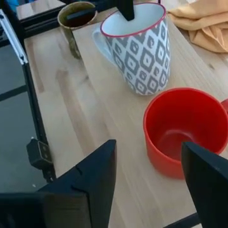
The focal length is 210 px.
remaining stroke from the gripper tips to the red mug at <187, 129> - 15.8 centimetres
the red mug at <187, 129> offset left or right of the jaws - right 6.0 centimetres
